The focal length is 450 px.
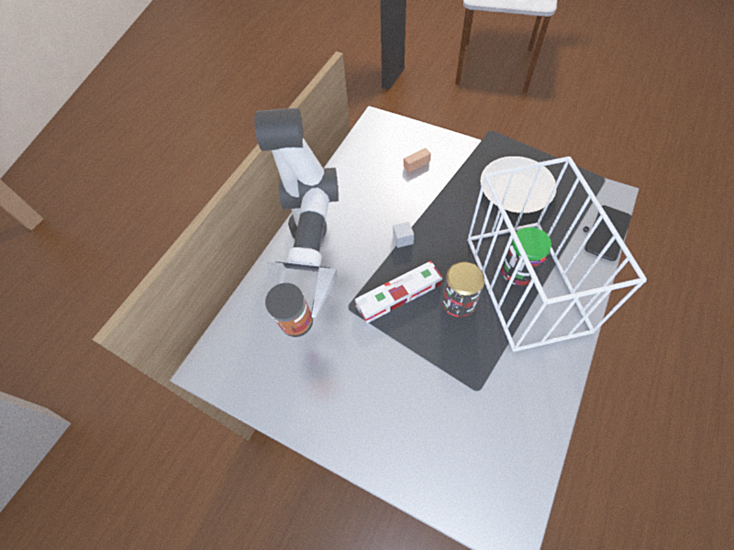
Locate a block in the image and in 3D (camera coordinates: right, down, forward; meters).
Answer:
(417, 159), at (0.127, -0.293, 1.136)

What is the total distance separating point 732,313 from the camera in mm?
1802

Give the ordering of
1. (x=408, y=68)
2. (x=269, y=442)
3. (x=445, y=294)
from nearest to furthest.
(x=445, y=294) → (x=269, y=442) → (x=408, y=68)

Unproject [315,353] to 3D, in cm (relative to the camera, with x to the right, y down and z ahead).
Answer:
(-10.7, 16.2, 92.3)

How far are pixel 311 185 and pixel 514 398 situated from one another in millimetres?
564

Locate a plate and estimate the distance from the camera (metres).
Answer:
(519,184), 1.113 metres

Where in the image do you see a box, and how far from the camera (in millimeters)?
(398, 291), 941 millimeters

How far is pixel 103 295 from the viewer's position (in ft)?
6.504

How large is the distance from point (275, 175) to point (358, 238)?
0.274 metres

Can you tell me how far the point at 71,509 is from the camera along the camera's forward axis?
155.6cm

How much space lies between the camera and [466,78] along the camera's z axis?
2604mm

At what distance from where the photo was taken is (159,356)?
974 mm

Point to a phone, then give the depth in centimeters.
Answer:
(605, 234), 102.7 centimeters

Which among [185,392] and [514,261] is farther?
[185,392]

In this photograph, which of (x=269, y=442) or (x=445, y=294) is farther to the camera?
(x=269, y=442)

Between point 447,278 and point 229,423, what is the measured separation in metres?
0.947

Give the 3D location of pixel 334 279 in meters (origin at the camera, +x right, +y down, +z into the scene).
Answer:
(-0.060, 0.008, 0.819)

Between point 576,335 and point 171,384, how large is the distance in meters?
0.910

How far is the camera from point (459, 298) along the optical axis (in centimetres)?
87.2

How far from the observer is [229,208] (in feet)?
3.295

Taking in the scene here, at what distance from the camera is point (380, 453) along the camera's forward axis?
2.692 ft
